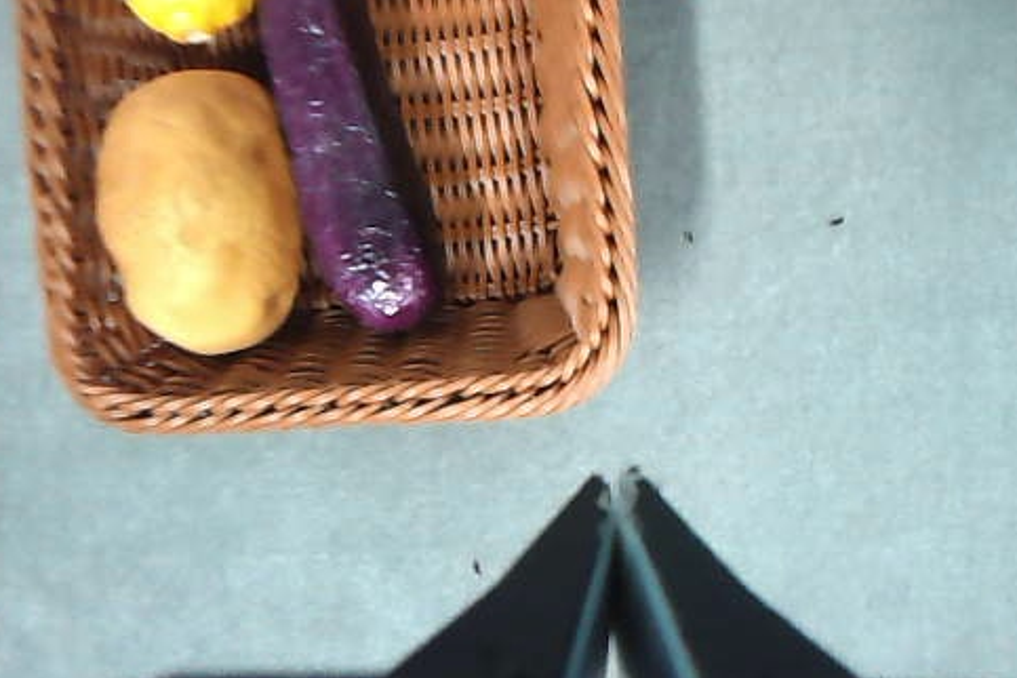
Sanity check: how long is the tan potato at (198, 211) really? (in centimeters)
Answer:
close to 8.7 centimeters
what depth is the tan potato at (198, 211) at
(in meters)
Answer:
Maybe 0.285 meters.
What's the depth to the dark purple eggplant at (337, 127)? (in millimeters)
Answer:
The dark purple eggplant at (337, 127) sits about 305 millimeters away.
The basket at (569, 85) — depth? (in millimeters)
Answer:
Roughly 295 millimeters.
